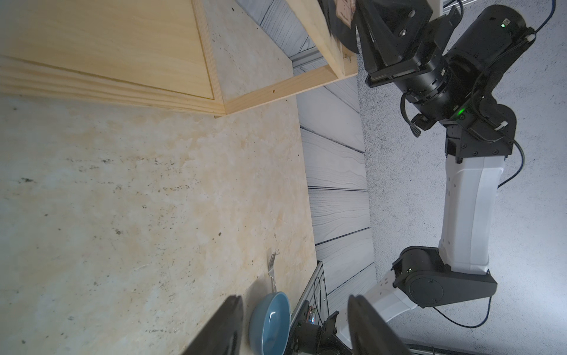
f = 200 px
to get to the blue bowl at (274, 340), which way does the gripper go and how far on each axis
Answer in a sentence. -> The displacement from the fingertips to the blue bowl in the end-effector frame is 3.2 centimeters to the left, 35.2 centimeters down and 16.7 centimeters forward.
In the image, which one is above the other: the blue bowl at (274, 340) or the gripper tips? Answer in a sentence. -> In the image, the gripper tips are above the blue bowl at (274, 340).
